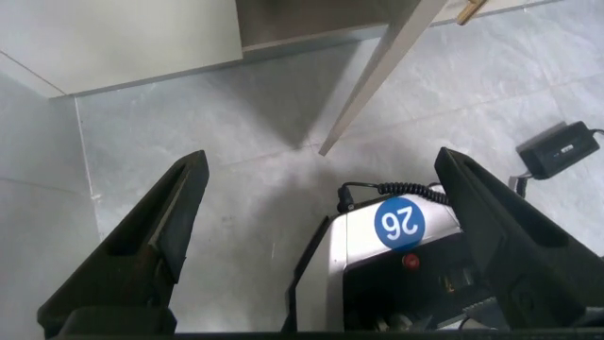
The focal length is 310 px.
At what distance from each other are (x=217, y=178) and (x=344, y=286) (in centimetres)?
41.4

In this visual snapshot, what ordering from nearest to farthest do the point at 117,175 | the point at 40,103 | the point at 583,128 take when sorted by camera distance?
the point at 40,103, the point at 117,175, the point at 583,128

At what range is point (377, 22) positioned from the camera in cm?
74.9

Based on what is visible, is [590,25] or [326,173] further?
[590,25]

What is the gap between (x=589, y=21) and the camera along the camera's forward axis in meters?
1.040

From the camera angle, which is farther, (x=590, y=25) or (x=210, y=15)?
(x=590, y=25)

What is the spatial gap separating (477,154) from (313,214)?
51.5cm

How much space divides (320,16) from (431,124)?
1.416 ft

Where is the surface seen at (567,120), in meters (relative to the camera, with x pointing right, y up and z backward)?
(0.837, 0.172, -0.953)

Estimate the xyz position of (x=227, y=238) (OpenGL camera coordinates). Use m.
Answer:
(-0.176, -0.154, -0.754)

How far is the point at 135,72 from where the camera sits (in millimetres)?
633

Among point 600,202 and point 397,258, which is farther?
point 600,202

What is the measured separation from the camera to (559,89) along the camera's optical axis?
3.183 ft

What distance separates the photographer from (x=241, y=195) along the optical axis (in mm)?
776

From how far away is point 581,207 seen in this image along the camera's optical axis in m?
0.892

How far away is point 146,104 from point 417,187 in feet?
2.196

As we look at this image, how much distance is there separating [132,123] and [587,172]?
50.92 inches

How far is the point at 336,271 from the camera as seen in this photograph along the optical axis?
53.7 cm

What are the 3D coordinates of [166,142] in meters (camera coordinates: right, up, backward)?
(-0.334, 0.083, -0.773)

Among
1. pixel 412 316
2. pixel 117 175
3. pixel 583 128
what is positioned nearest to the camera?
pixel 412 316

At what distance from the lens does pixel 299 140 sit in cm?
81.9

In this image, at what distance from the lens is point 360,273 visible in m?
0.540

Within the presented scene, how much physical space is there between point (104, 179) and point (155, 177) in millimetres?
118
